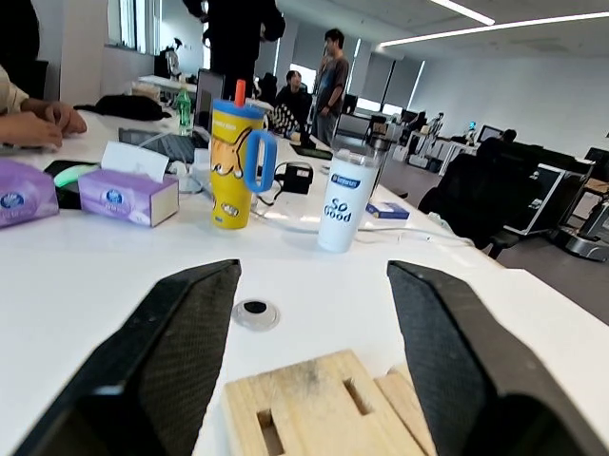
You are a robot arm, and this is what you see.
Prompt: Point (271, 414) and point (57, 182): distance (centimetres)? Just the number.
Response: 54.3

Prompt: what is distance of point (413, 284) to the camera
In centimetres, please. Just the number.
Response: 7.8

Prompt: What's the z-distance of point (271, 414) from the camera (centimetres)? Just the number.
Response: 22.6

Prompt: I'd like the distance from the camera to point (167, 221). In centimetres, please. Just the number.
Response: 51.9

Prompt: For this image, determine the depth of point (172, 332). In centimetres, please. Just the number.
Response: 5.9

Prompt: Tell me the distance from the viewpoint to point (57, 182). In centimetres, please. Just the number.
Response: 49.5

